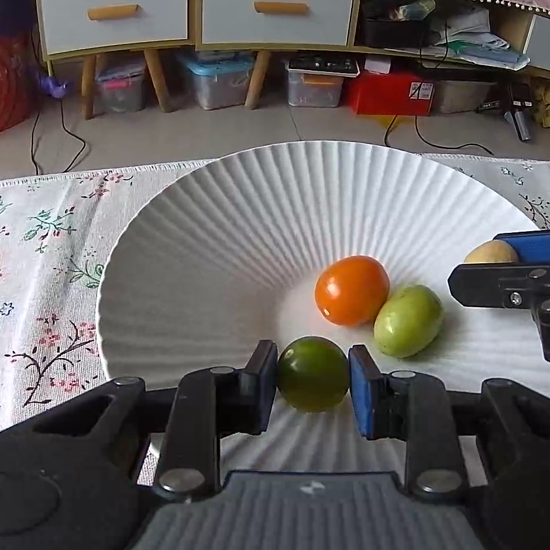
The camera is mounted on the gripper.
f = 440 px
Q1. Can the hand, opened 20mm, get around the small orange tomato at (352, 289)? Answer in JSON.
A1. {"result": false}

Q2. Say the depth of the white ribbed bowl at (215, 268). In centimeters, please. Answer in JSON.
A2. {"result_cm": 19.8}

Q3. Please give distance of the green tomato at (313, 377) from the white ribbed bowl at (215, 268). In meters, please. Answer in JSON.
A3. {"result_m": 0.081}

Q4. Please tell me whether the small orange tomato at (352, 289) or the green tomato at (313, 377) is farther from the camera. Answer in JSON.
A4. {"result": "small orange tomato"}

